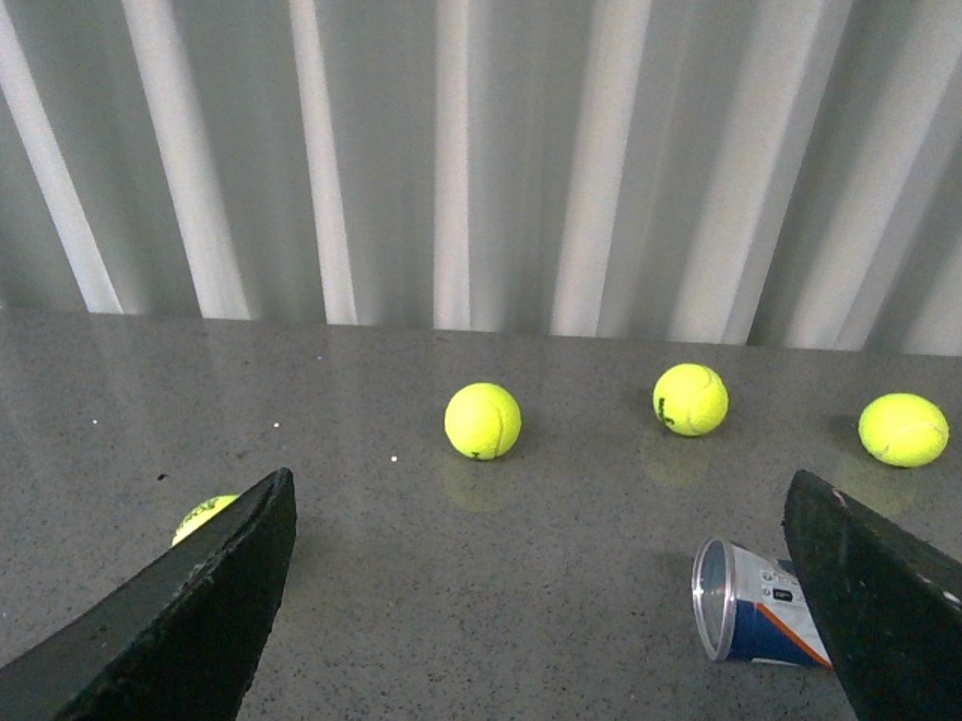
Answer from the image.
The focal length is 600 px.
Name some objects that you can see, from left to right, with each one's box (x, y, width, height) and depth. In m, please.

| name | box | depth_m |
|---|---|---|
| yellow tennis ball | [445, 383, 77, 77] | 0.509 |
| yellow tennis ball | [652, 364, 77, 73] | 0.556 |
| blue and silver can | [691, 536, 140, 132] | 0.344 |
| yellow tennis ball | [858, 394, 90, 73] | 0.533 |

